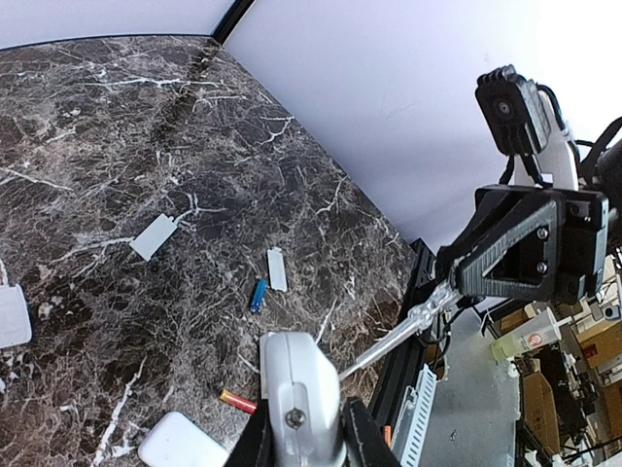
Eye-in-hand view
I need to know: is point <348, 275> nearer the camera than point <114, 388> is? Write 1 for yes and 0 for no.
Answer:
0
Which of these two is further from the camera: point <61, 259>, point <340, 128>?
Answer:
point <340, 128>
distance camera point <478, 233>
[centimetres]
Answer:
17.1
What is the distance between point <478, 233> and point <114, 388>, measured point to point, in centimetres?
Answer:
28.9
Is it the case that point <64, 380> lies farther from the camera than point <418, 79>? Write 1 for yes and 0 for no.
Answer:
0
In three-dimensional space, how far apart are point <348, 275> and point <340, 128>, in centimetres?
Answer:
39.4
